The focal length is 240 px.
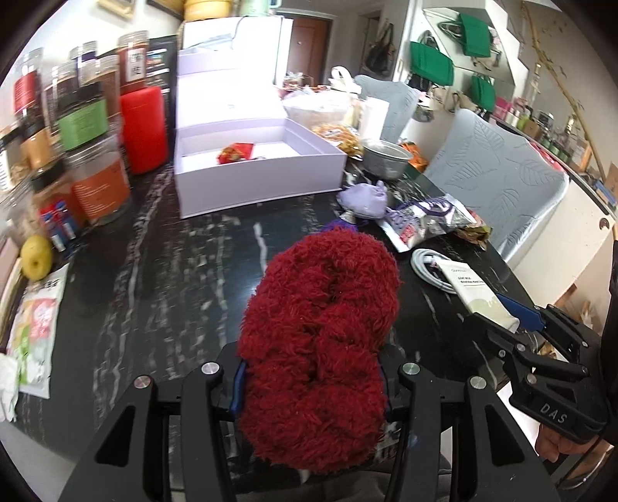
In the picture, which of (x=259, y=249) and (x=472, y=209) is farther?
(x=472, y=209)

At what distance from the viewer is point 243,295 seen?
0.191 metres

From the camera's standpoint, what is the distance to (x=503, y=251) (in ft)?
1.449

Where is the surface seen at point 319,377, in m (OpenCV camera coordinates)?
(0.004, 0.037, 0.069)

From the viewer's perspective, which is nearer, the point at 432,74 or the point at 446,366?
the point at 446,366

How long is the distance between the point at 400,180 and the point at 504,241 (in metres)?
0.333

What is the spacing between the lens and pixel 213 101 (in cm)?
37.4

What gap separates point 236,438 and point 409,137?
2.465 metres

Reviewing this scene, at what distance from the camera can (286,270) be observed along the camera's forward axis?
9.5cm

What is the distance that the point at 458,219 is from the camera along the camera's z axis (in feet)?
0.790

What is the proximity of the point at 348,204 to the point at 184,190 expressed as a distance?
18.9 cm

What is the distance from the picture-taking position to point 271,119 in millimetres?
408

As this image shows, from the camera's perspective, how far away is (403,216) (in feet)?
0.844

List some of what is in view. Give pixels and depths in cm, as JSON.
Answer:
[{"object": "black marble table", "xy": [162, 270], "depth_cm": 19.5}, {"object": "small red packet", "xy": [236, 152], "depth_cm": 32.8}, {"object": "open white box", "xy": [259, 170], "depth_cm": 25.6}]

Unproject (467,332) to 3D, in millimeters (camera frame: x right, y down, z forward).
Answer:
(110, 49, 131)

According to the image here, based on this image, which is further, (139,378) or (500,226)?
(500,226)

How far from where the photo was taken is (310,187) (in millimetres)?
309

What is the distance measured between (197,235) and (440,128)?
2503 mm
